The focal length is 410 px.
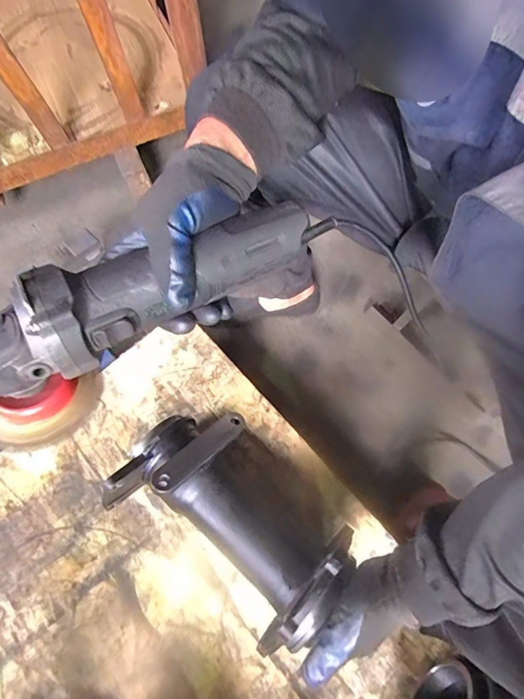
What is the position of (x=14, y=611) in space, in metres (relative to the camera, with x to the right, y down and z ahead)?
(-0.330, 0.351, 0.545)

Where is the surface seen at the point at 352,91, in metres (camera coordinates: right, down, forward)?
(0.089, -0.254, 0.401)

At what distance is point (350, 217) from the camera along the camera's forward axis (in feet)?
1.523

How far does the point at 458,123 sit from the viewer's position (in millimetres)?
269

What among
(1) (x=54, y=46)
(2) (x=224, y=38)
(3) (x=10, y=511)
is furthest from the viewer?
(2) (x=224, y=38)

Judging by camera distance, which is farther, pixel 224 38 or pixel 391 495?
pixel 224 38

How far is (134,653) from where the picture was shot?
539 mm

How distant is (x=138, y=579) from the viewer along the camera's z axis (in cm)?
56.0

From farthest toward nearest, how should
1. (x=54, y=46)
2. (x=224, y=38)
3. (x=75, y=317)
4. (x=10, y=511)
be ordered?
(x=224, y=38), (x=54, y=46), (x=10, y=511), (x=75, y=317)

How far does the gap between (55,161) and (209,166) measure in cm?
62.8

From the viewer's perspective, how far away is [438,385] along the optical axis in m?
0.794

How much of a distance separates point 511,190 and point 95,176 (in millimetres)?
887

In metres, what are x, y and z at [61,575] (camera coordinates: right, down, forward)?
(-0.273, 0.307, 0.554)

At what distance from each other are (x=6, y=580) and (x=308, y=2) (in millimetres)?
742

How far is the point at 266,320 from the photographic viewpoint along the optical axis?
805 millimetres

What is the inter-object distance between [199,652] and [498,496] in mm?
441

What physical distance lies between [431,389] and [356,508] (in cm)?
31.4

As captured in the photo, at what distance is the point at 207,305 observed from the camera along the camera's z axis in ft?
1.098

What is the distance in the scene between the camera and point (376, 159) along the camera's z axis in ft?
1.451

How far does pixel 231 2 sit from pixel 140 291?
4.084 ft

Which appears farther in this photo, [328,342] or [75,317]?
[328,342]

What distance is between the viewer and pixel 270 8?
0.330 meters

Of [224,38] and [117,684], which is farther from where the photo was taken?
[224,38]
